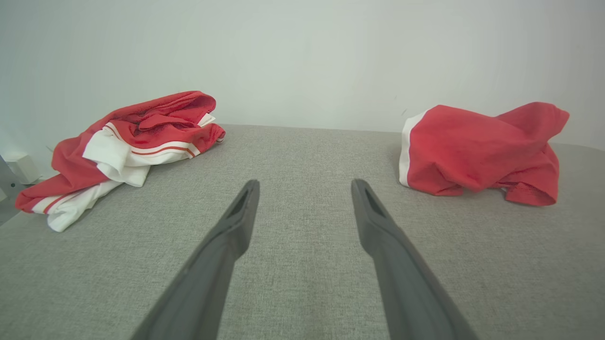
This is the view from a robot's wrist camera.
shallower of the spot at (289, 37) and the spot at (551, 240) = the spot at (551, 240)
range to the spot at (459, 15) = 49.8 centimetres
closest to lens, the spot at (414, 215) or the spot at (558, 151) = the spot at (414, 215)
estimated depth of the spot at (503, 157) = 24.5 centimetres
